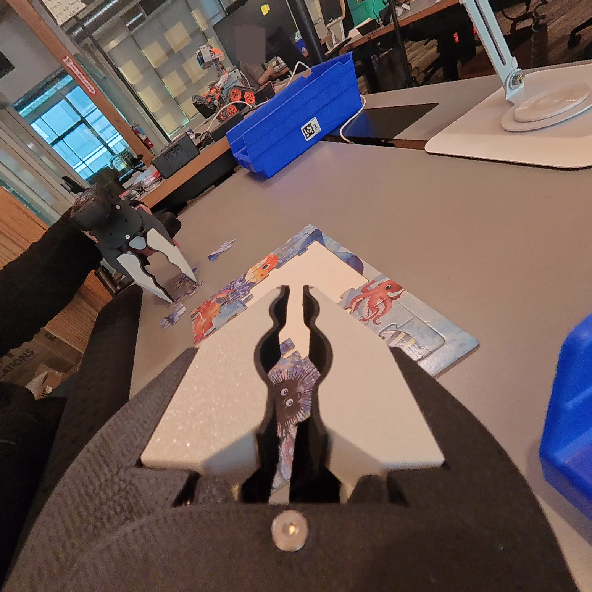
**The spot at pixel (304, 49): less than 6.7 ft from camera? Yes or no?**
no

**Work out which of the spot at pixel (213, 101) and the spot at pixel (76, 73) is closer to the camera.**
The spot at pixel (213, 101) is in front.

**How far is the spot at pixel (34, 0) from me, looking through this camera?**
That's 14.5 ft.

